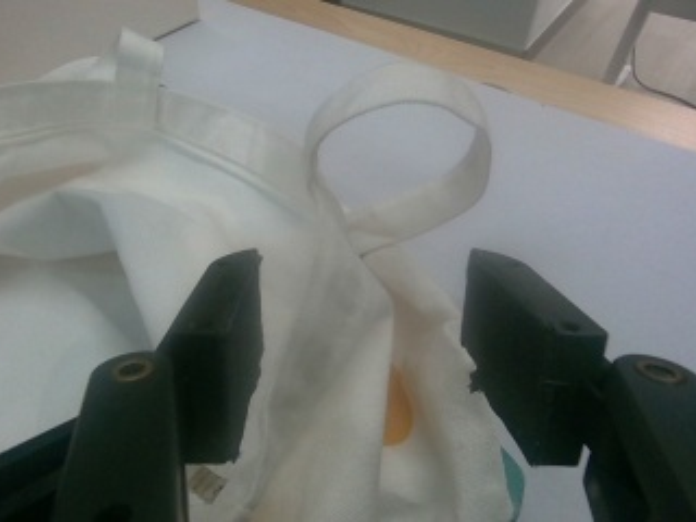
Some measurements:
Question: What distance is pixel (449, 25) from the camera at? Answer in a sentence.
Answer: Seen from the camera, pixel (449, 25) lies at a depth of 167.2 centimeters.

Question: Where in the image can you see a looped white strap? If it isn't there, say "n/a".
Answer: (405, 153)

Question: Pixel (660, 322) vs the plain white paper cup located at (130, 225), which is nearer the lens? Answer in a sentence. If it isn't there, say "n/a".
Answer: n/a

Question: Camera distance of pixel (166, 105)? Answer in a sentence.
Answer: The depth of pixel (166, 105) is 25.6 centimeters.

